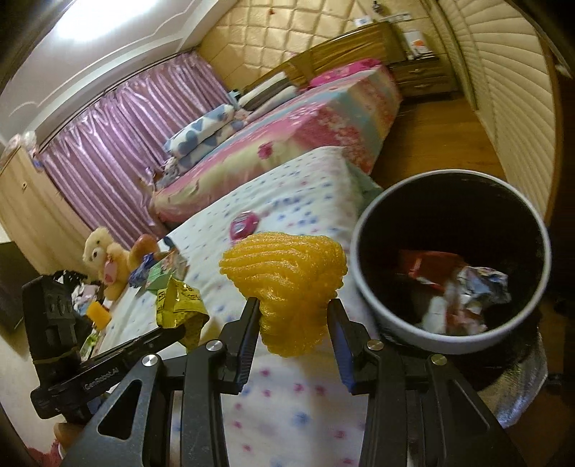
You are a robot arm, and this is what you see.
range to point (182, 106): 227.9 cm.
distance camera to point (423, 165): 93.4 cm.
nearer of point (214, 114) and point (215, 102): Point (214, 114).
